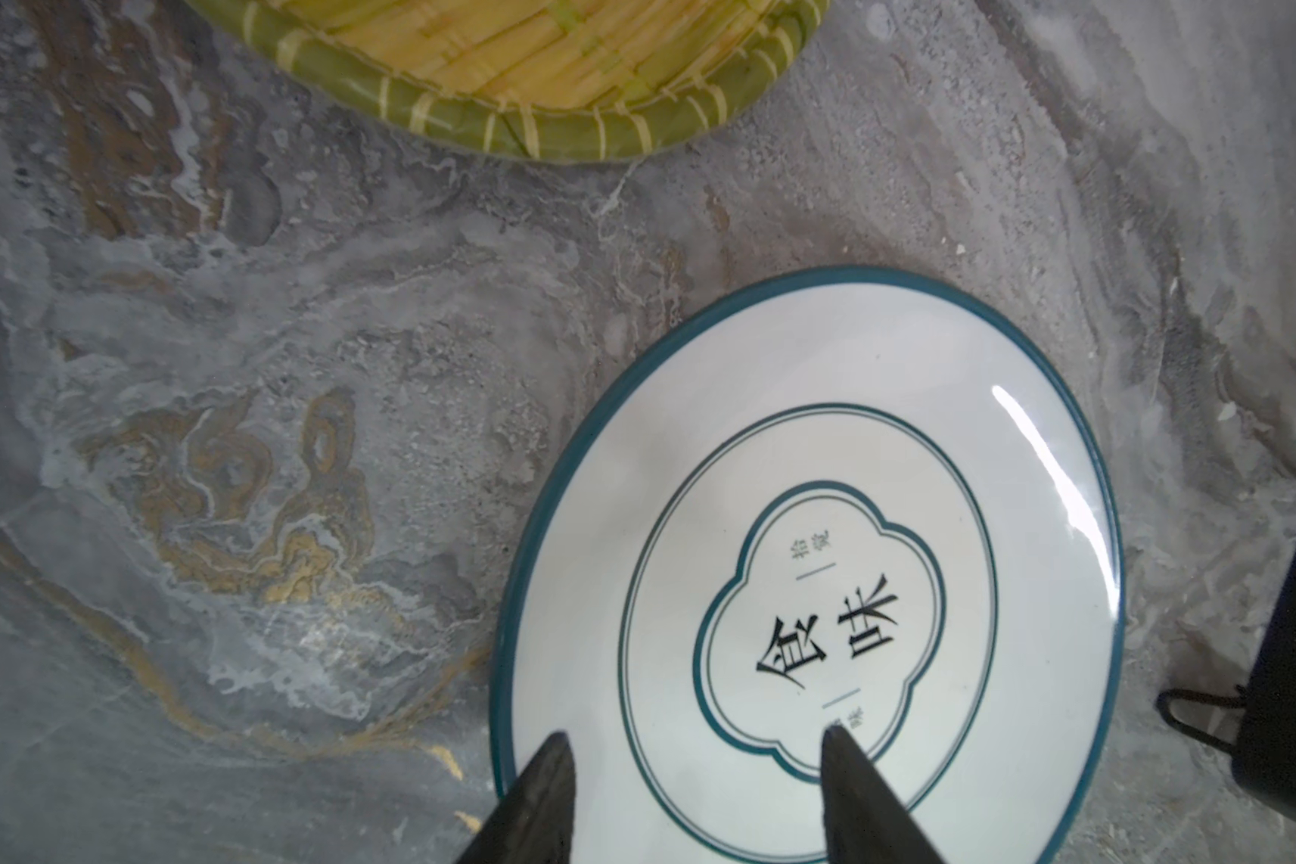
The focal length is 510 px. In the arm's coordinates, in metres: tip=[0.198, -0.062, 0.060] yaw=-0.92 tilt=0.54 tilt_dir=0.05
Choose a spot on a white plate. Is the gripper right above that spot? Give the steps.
White plate: pixel (825, 527)
Spot straight below the gripper: (637, 665)
Offset right in the picture: about 0.059 m
Offset up in the picture: about 0.032 m
Picture right, in the arm's axes = (cos(yaw), sin(yaw)) = (cos(-0.92), sin(-0.92)) = (0.606, -0.796)
Picture up, in the arm's axes = (-sin(yaw), cos(yaw)) = (0.796, 0.606)
Move = offset right * picture right + offset up * picture up = 0.059 * (0.606, -0.796) + 0.032 * (0.796, 0.606) = (0.061, -0.028) m
Target = tip + move = (0.198, -0.062) + (0.061, -0.028) = (0.259, -0.090) m
Distance to move = sqrt(0.061^2 + (-0.028)^2) = 0.067 m
Lined up (within 0.02 m)? 0.067 >= 0.02, so no
